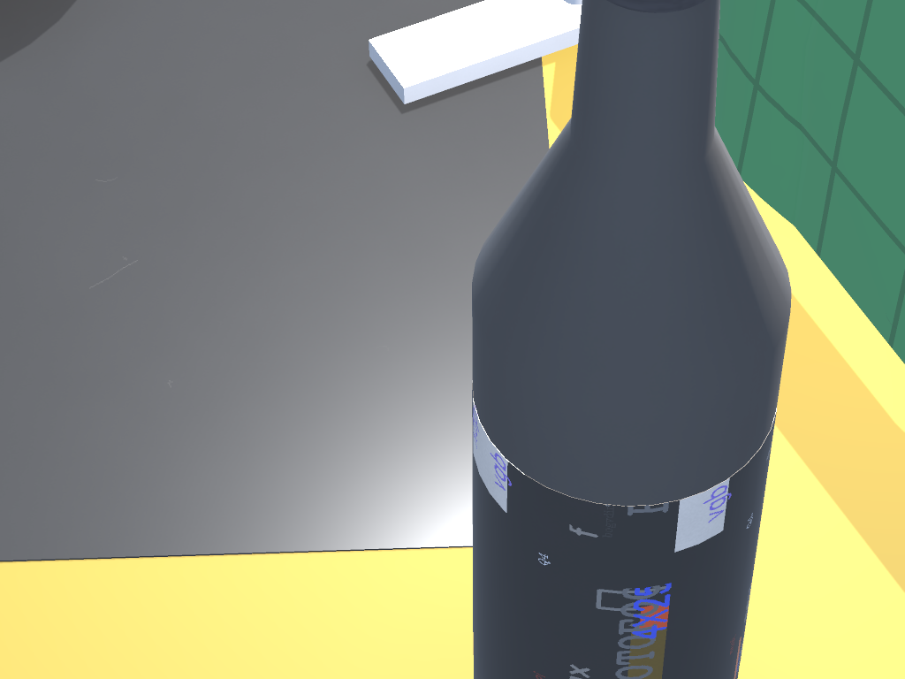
What distance is the surface at column 573, row 319 from the camera at? Use metres.
Answer: 0.539
Where along the depth axis is the surface at column 365, row 351, counting from the camera? Use metres.
Answer: 0.804
Say whether the surface at column 842, row 274 is located less than 0.3 metres from the camera that shot this. Write 1 for yes and 0 for no.
Answer: 0
